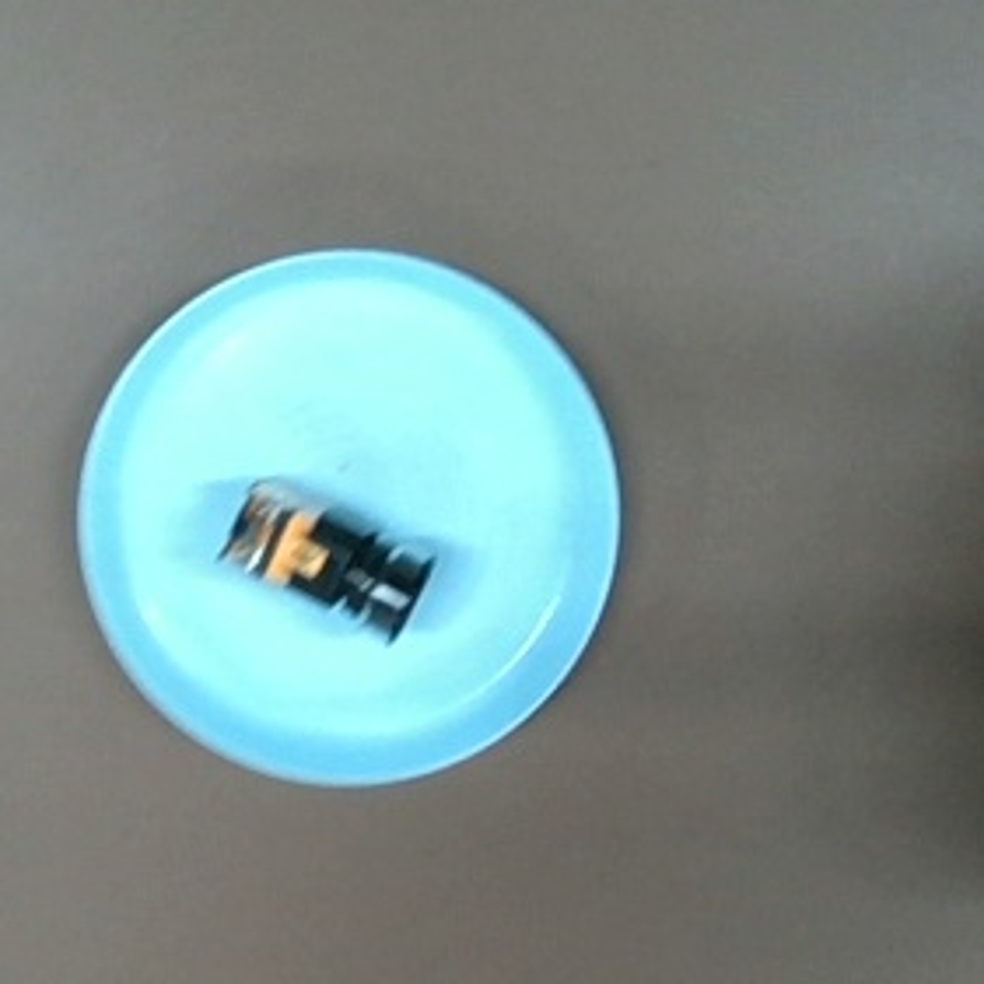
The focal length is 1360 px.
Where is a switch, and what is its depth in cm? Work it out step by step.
Location: (330, 558)
Endpoints: (239, 519), (416, 603)
Size in pixels = √((416 − 239)² + (603 − 519)²) = 196 px
True size ≈ 6.6 cm
Depth = focal length × true size ÷ size in pixels = 1360 × 6.6 ÷ 196 = 45.8 cm
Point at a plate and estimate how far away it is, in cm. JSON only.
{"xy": [155, 418], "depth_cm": 46.9}
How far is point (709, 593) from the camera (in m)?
0.497
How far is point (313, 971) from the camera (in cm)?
54.1
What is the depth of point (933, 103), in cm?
44.8
